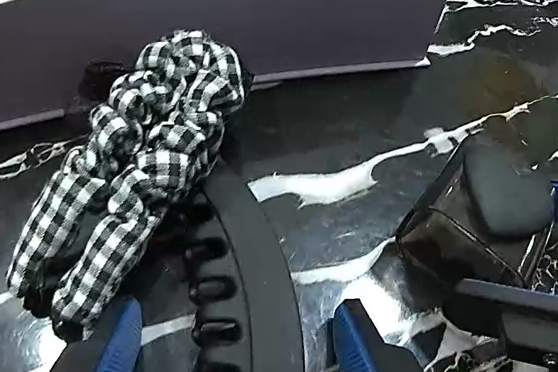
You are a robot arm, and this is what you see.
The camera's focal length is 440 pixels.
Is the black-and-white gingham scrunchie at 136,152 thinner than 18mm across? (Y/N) N
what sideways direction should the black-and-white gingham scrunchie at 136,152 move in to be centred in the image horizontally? right
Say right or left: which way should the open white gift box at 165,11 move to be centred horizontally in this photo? right
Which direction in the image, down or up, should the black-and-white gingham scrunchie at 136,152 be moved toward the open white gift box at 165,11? up
